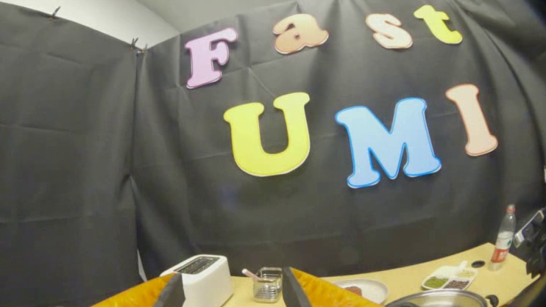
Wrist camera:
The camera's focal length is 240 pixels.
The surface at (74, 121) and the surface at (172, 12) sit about 232 cm from each other.
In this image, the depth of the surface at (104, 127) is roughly 90 cm.
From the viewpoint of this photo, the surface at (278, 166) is 88 cm away.
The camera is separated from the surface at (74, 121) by 76 cm.
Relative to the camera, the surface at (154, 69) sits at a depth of 113 cm.
